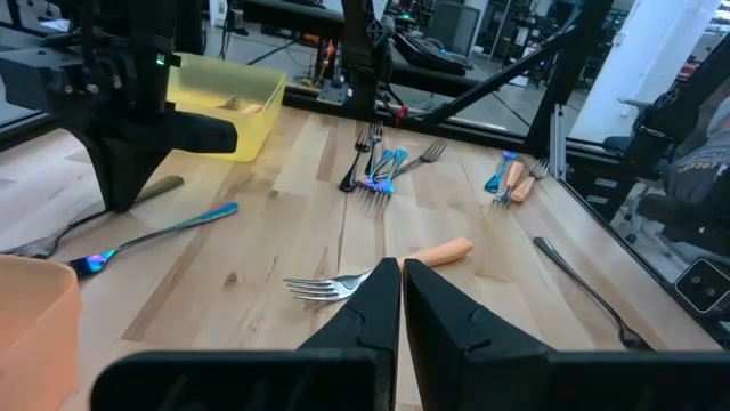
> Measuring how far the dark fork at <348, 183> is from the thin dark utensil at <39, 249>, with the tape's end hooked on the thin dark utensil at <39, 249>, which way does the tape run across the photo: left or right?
Right.
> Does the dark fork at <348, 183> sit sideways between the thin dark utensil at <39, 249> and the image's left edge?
No.
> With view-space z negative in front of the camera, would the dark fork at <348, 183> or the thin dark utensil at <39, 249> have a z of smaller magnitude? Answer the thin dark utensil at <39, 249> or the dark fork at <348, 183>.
The thin dark utensil.
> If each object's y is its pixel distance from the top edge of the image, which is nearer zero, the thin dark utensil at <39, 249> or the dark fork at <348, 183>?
The dark fork.
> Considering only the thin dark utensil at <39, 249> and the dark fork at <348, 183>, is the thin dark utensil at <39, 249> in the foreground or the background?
The foreground.
